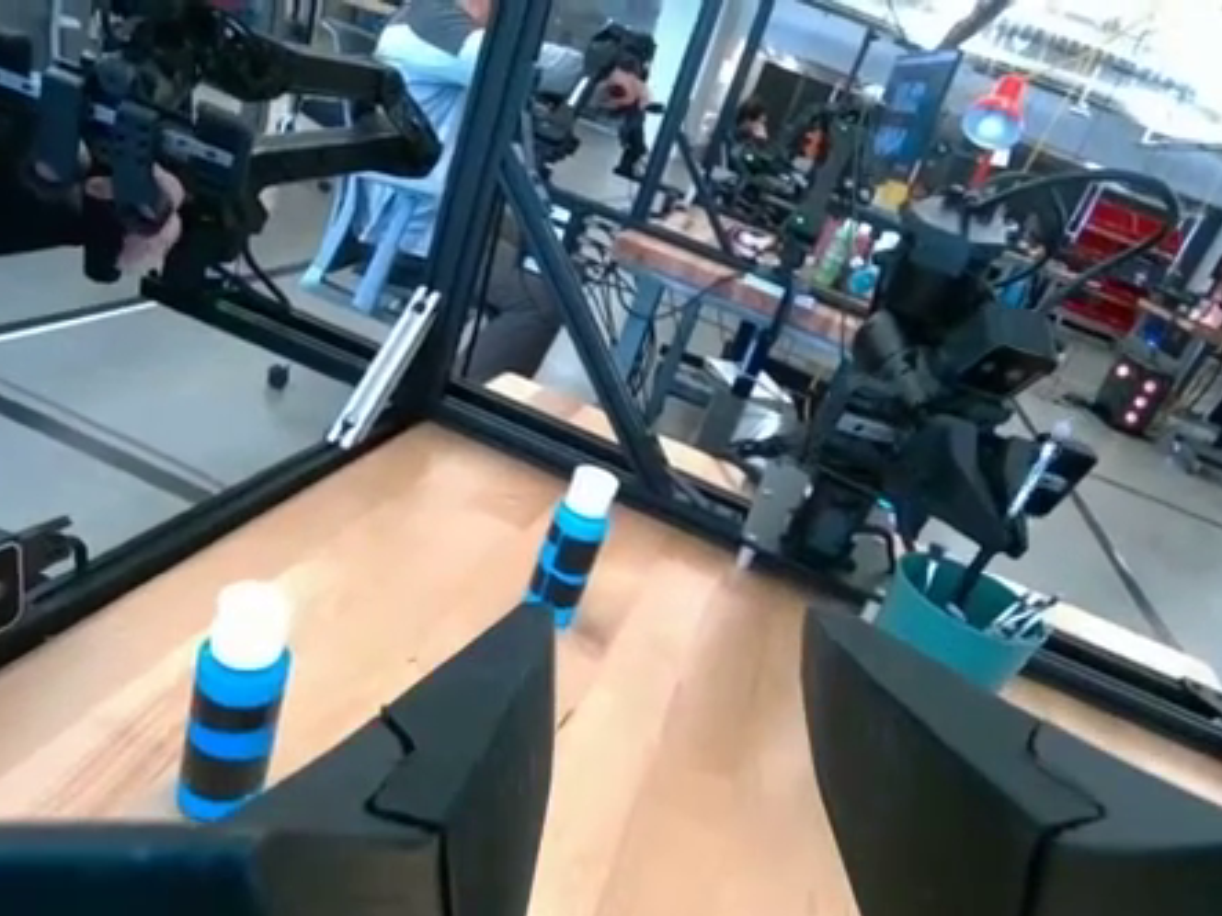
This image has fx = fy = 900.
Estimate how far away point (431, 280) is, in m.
0.73
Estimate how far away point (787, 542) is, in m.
0.73
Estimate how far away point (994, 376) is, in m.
0.53
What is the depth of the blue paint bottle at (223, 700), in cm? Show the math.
Actual size ≈ 3.1 cm
Edge pixels: (193, 694), (277, 711)
Size in pixels = √((277 - 193)² + (711 - 694)²) = 86 px
Distance = focal length × actual size / size in pixels = 900 × 3.1 / 86 = 32.4 cm
